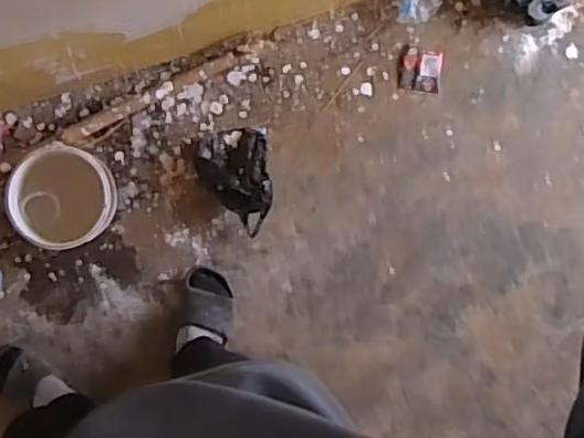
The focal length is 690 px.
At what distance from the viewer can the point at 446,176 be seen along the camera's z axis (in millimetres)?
1465

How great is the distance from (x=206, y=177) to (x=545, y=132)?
2.450 ft

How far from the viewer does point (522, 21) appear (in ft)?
4.778

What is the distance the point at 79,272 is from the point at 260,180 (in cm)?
40.9

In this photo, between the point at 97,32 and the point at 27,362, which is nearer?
the point at 97,32

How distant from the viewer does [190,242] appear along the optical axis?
54.76 inches

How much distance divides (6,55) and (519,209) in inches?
42.89

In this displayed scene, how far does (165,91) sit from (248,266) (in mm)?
394

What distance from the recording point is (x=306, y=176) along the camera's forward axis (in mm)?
1439

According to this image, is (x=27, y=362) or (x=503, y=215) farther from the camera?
(x=503, y=215)

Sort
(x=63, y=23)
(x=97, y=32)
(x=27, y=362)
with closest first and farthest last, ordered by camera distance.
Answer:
(x=63, y=23)
(x=97, y=32)
(x=27, y=362)

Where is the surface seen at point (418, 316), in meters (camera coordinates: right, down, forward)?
(0.260, 0.200, 1.471)

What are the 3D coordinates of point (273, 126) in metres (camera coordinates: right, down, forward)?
(-0.040, -0.195, 1.427)

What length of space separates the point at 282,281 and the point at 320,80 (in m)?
0.426

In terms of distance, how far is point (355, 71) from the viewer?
1441 mm

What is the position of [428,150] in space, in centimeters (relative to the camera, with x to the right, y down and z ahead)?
(28.3, -14.5, 145.8)

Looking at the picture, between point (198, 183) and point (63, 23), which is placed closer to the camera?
point (63, 23)

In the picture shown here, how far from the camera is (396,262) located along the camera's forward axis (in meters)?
1.460

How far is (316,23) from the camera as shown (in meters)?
1.419

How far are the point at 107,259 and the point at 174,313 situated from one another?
173mm

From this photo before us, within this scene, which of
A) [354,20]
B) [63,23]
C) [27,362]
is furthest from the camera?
[354,20]

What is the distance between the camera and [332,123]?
1.440 metres

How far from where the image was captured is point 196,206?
4.577 ft
